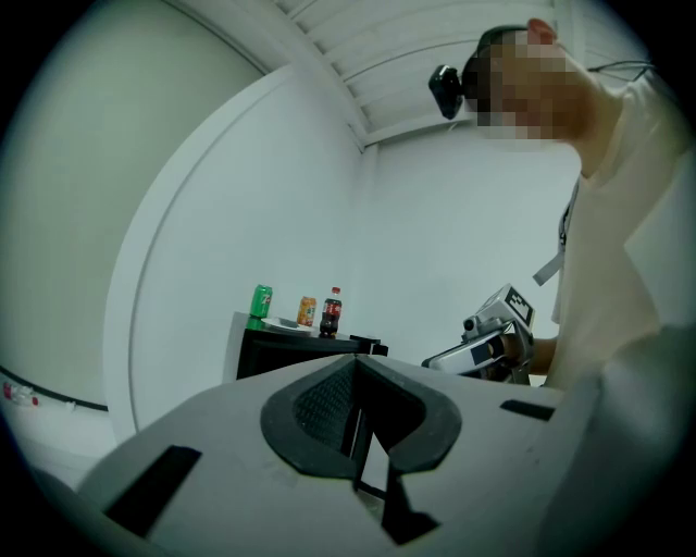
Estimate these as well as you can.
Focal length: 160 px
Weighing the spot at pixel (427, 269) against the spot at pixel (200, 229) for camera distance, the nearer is the spot at pixel (200, 229).
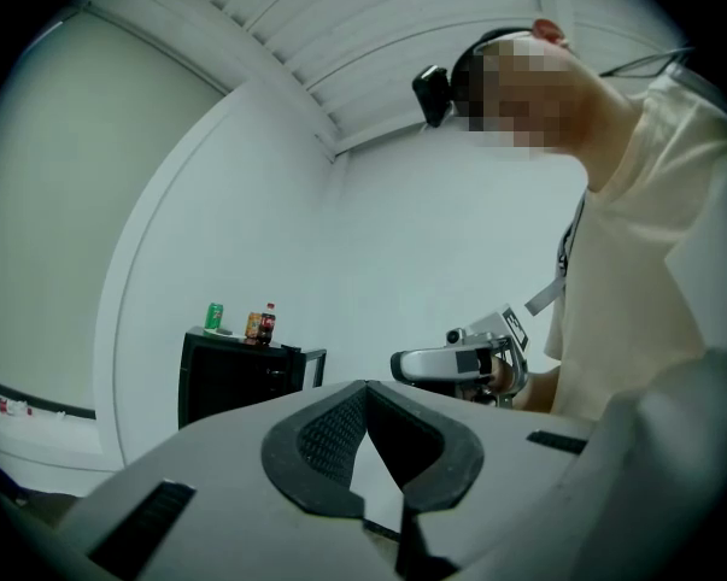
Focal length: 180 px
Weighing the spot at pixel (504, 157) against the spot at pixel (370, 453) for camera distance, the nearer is the spot at pixel (370, 453).
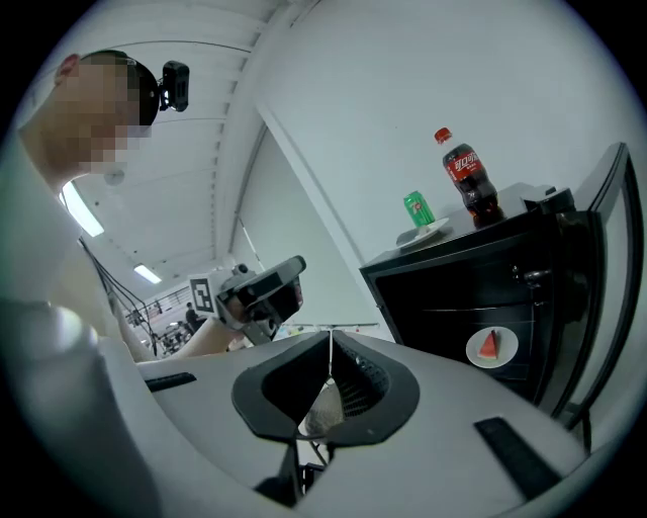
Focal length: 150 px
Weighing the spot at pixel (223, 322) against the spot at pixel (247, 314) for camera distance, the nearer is the spot at pixel (223, 322).
